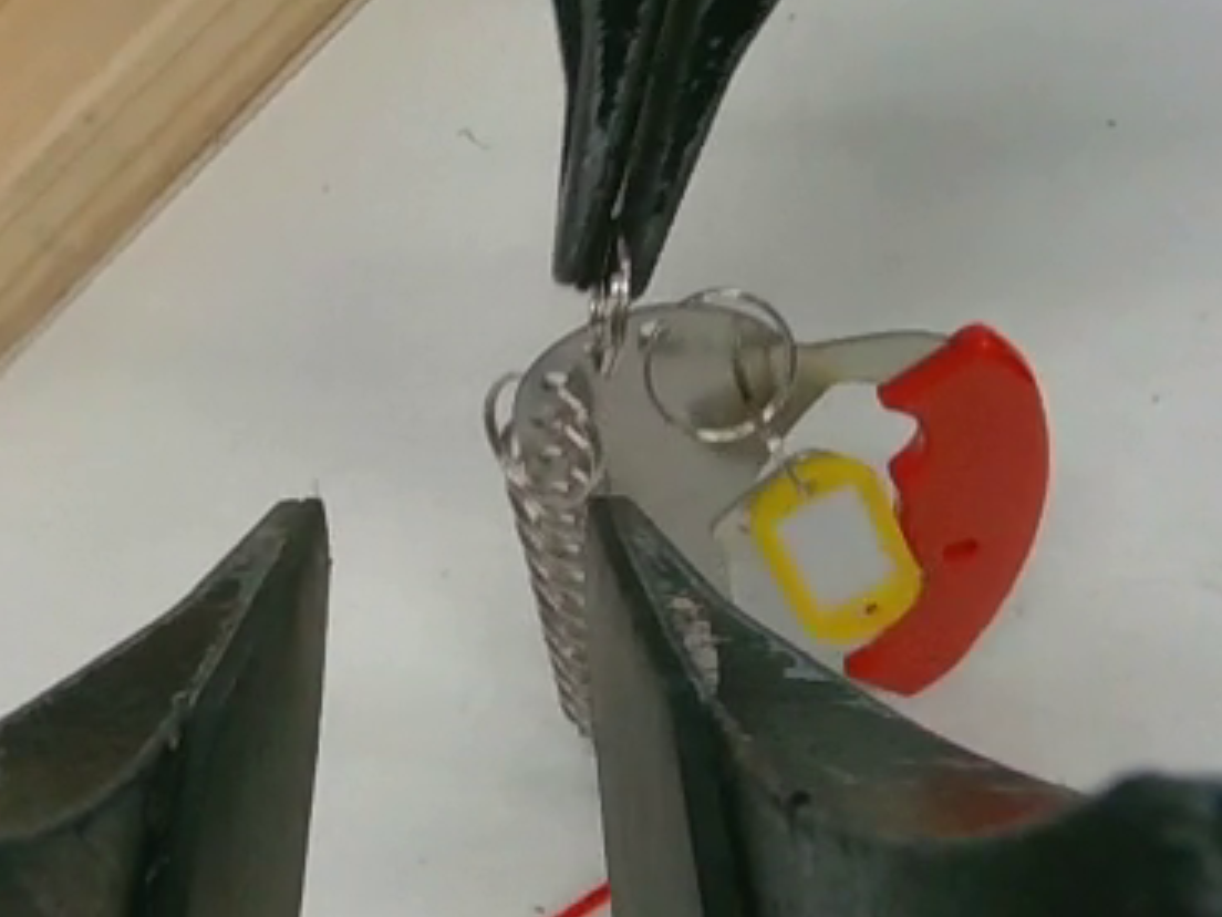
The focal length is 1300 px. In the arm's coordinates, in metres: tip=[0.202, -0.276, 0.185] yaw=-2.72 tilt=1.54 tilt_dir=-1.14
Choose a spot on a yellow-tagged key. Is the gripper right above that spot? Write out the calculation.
Yellow-tagged key: at (825, 526)
Spot straight below the gripper: (816, 896)
Error right in the image ≈ 0.032 m
Error up in the image ≈ 0.026 m
Image right, in the arm's axes = (cos(yaw), sin(yaw)) = (cos(-2.72), sin(-2.72)) = (-0.912, -0.409)
Image up, in the arm's axes = (-sin(yaw), cos(yaw)) = (0.409, -0.912)
Move = error right · image right + error up · image up = 0.032 · (-0.912, -0.409) + 0.026 · (0.409, -0.912) = (-0.019, -0.037) m
New position = tip + move = (0.202, -0.276) + (-0.019, -0.037) = (0.183, -0.313) m
Distance to move = √((-0.019)² + (-0.037)²) = 0.042 m
Lined up (within 0.02 m)? 0.042 ≥ 0.02, so no
